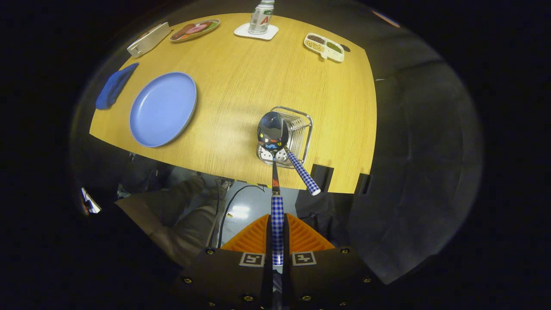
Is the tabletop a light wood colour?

Yes, it is.

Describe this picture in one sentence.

A wide-angle view from a gripper shows a tabletop with several items set out on it, including a plate, a wire rack and some utensils with checkered handles.

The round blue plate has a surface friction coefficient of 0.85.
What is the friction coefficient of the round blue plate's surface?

0.85

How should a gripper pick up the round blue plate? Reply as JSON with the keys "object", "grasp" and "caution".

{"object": "round blue plate", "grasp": "pinch the rim from one side", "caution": "keep it level and lift slowly so it does not slip"}

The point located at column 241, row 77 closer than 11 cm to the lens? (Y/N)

N

